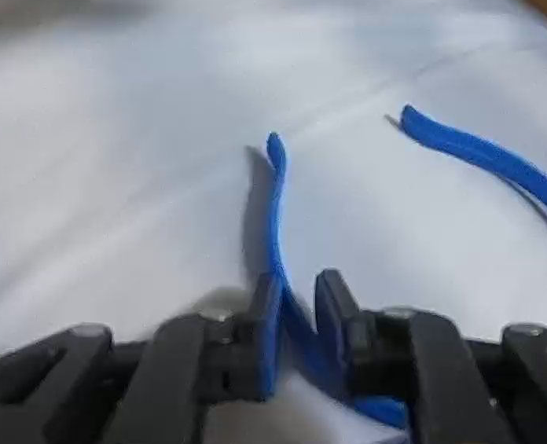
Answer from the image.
farther from camera: pixel x=252, y=67 or the striped bedsheet at x=104, y=177?
Options: pixel x=252, y=67 | the striped bedsheet at x=104, y=177
pixel x=252, y=67
From the camera, how far is pixel x=284, y=433?
Options: 7.5 centimetres | 14.5 centimetres
14.5 centimetres
Please report the distance between the lens and the blue headband at x=544, y=177.
Options: 5.3 centimetres | 10.6 centimetres | 21.2 centimetres | 2.6 centimetres
21.2 centimetres
I'd like the distance from the camera to pixel x=420, y=356.
Options: 8.4 centimetres | 4.5 centimetres
8.4 centimetres
